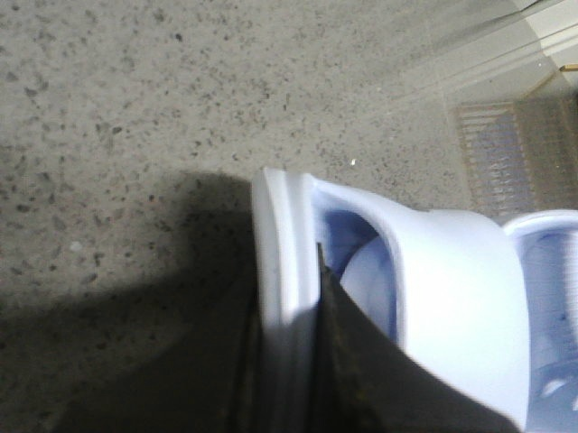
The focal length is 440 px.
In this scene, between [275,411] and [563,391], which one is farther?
[563,391]

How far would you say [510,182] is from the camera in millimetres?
460

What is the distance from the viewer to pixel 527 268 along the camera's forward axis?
225mm

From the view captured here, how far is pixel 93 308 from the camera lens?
0.363 ft

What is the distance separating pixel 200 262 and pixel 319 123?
0.328 ft

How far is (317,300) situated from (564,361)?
0.624 feet

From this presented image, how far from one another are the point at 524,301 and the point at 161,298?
0.447 ft

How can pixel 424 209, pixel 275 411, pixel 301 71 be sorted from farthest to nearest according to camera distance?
pixel 424 209, pixel 301 71, pixel 275 411

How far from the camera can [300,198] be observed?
0.113m

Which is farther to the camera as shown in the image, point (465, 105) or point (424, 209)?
point (465, 105)

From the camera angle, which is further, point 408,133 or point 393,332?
point 408,133

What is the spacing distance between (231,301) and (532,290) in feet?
0.624

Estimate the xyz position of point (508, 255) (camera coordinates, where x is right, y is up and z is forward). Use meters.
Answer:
(0.087, -0.024, 0.178)

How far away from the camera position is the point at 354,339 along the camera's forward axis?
0.082 meters

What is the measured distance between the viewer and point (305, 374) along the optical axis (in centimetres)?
9.9

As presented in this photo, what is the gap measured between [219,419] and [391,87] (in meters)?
0.262

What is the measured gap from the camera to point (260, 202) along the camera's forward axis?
0.114m

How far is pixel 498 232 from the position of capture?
0.185m

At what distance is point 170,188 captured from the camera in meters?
0.137

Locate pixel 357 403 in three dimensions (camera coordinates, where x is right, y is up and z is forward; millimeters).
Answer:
(9, -29, 61)

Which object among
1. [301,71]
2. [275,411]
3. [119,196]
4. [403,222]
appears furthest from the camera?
[301,71]

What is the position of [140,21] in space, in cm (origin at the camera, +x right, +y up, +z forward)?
(-4.8, 5.7, 14.4)

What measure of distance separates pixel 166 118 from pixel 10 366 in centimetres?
8.0
